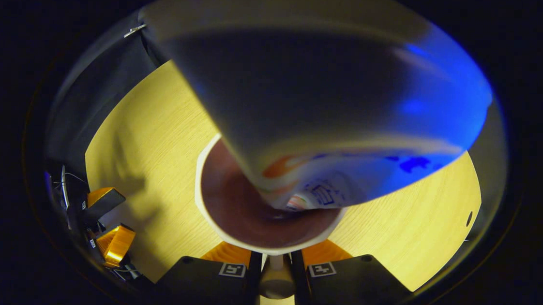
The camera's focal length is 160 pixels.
Q1. Can you tell me which is farther away, the spot at pixel (151, 134) or the spot at pixel (183, 197)? Answer in a sentence.
A1. The spot at pixel (151, 134) is farther.

Q2. 360 mm — is the spot at pixel (174, 178) closer than that to the camera? Write 1 for yes and 0 for no.
A2. 1

Q3. Looking at this photo, what's the depth of the spot at pixel (165, 166) in mm? Answer in a sentence.
A3. It's 191 mm away.

Q4. Which lies at the greater depth: the spot at pixel (199, 252) or the spot at pixel (182, 148)? Answer in a sentence.
A4. The spot at pixel (182, 148) sits farther back.

Q5. How far is the spot at pixel (183, 197) located from the spot at pixel (174, 178) in mm? Answer in a sentence.
A5. It comes to 34 mm.

Q6. How far off is the spot at pixel (161, 233) from whoever took this picture in mm? Answer in a sentence.
A6. The spot at pixel (161, 233) sits about 158 mm away.

